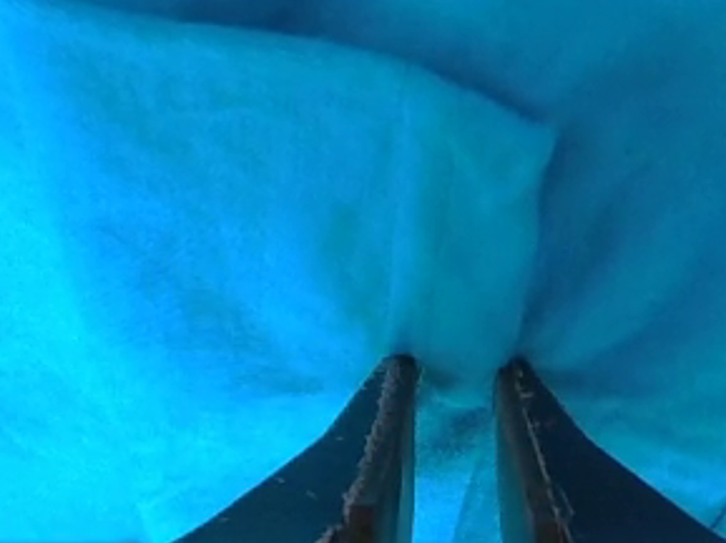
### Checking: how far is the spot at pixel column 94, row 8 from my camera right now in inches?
Approximately 5.5 in.

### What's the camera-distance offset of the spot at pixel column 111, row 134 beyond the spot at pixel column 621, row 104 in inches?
0.9 in.

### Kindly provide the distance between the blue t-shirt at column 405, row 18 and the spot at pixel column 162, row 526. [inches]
Roughly 4.5 in.

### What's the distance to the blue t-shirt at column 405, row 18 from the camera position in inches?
About 5.1 in.

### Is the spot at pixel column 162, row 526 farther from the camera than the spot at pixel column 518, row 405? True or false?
true

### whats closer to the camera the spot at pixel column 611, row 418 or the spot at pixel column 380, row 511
Should be the spot at pixel column 380, row 511.

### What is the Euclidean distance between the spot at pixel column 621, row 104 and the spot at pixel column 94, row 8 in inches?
Just about 2.9 in.

